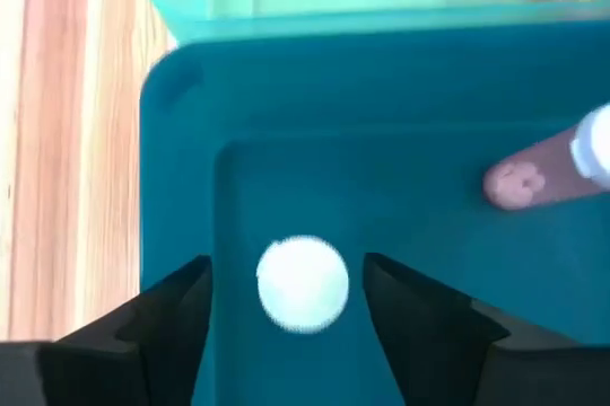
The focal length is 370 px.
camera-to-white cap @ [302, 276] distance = 0.10 meters
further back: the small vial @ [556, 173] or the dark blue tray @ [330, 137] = the dark blue tray
